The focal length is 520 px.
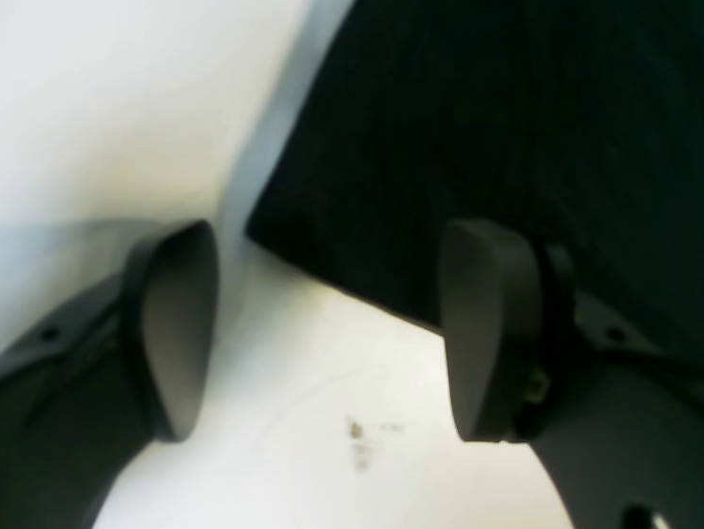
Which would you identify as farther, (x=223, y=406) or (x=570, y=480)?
(x=223, y=406)

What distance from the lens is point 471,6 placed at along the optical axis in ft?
0.520

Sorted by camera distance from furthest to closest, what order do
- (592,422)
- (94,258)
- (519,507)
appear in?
(519,507) → (94,258) → (592,422)

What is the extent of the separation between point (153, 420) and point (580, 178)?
15.4 centimetres

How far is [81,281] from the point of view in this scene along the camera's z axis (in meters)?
0.104

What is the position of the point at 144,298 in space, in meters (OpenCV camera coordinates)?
(-0.032, 0.005, 0.079)

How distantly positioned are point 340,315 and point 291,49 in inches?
2.64

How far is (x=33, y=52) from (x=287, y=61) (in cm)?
5.5

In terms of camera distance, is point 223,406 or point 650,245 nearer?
point 223,406

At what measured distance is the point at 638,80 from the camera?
0.195 m

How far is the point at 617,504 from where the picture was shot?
0.234 feet

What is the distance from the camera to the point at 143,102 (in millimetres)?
113

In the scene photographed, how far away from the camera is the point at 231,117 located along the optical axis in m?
0.122

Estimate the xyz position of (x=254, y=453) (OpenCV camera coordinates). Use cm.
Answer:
(-2.3, 4.4, 11.7)

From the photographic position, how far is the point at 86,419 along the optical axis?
0.244ft

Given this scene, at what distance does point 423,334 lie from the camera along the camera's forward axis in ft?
0.463

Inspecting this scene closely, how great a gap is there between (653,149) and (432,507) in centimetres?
15.4

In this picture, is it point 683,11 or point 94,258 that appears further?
point 683,11

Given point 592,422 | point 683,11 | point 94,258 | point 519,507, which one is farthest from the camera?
point 683,11

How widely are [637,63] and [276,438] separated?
185mm

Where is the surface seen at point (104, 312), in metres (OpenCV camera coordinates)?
(-0.039, 0.008, 0.081)

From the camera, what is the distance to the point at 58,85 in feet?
0.347

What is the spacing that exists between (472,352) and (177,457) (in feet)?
0.220
